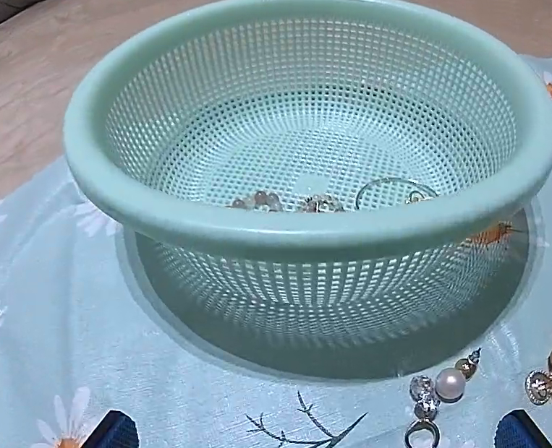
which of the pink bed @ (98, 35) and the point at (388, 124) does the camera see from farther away pink bed @ (98, 35)
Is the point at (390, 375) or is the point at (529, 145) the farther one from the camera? point at (390, 375)
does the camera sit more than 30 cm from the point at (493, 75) No
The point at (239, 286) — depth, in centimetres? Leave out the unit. 17.0
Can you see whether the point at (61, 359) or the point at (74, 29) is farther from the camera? point at (74, 29)
